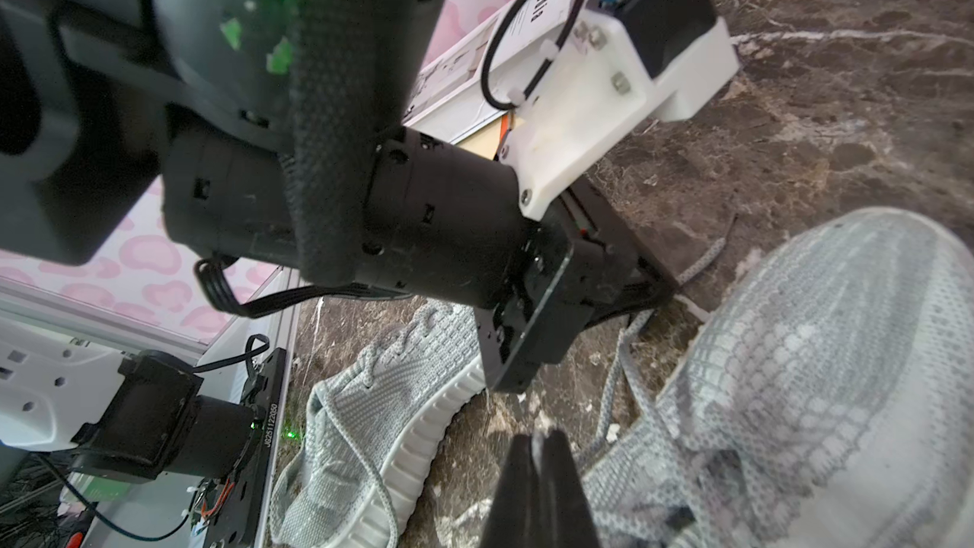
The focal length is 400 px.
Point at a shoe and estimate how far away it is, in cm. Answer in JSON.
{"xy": [379, 413], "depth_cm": 23.5}
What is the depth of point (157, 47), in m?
0.084
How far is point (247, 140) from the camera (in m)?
0.094
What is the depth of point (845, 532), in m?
0.110
